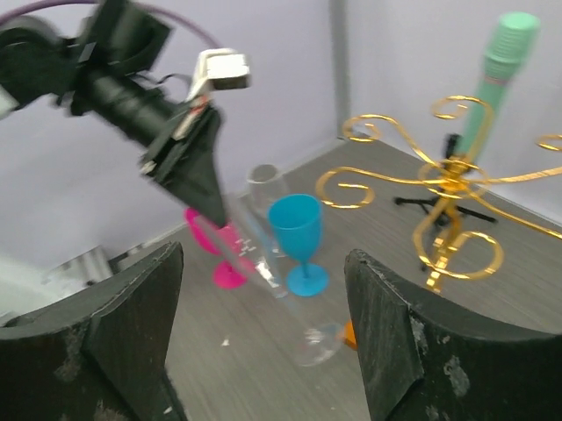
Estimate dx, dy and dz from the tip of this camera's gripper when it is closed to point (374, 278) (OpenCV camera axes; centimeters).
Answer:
(3.4, 0.2, -4.1)

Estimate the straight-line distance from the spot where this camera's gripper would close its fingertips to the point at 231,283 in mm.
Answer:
575

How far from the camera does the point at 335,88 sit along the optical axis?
1018mm

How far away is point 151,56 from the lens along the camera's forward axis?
14.48 inches

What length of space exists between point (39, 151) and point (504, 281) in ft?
2.740

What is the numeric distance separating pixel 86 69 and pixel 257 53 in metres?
0.546

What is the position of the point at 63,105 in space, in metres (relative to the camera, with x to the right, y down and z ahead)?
(-0.212, -0.102, 0.361)

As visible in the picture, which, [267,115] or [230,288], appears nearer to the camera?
[230,288]

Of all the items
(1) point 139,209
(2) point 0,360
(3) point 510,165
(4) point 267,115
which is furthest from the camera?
(4) point 267,115

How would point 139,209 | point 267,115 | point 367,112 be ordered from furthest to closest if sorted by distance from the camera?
1. point 367,112
2. point 267,115
3. point 139,209

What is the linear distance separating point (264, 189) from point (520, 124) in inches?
18.80

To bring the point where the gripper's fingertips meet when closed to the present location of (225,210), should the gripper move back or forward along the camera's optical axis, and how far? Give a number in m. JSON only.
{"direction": "forward", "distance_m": 0.243}

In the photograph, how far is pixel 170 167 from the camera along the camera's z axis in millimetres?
368

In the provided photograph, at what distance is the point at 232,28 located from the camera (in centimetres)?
77.6

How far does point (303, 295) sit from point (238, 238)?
270mm

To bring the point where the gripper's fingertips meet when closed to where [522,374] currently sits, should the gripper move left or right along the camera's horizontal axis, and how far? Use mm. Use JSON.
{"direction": "right", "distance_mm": 40}

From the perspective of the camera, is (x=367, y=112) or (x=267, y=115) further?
(x=367, y=112)

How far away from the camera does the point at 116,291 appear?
0.309ft

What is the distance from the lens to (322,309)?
2.081 ft

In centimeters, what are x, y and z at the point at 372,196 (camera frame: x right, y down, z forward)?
(19.7, -3.1, 82.6)

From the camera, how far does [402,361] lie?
85mm

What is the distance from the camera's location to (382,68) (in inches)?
35.11

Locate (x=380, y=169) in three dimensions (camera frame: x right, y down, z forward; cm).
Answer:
(23.2, -9.5, 89.5)

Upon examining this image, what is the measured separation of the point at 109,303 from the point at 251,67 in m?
0.833

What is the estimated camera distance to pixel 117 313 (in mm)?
85

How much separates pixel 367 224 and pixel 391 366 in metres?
0.688

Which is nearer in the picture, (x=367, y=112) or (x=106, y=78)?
(x=106, y=78)
